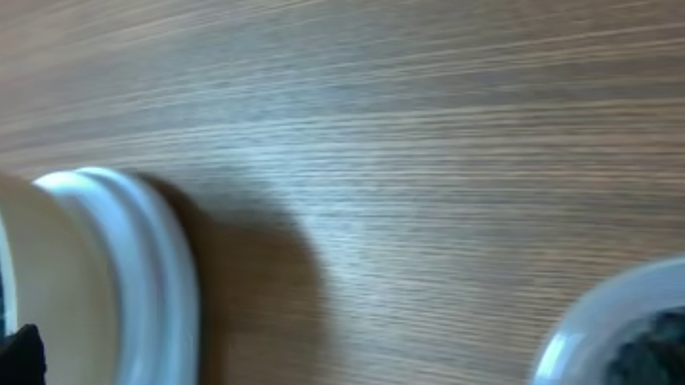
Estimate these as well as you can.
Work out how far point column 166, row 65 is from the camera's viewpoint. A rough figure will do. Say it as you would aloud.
Thirty-four centimetres.

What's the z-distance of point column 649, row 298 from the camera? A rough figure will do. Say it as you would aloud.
Fourteen centimetres.

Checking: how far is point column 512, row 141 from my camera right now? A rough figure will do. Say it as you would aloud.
Twenty-three centimetres.

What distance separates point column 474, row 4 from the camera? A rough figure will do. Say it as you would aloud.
Twenty-five centimetres.

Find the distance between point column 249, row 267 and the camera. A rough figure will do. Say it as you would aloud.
Thirty centimetres.

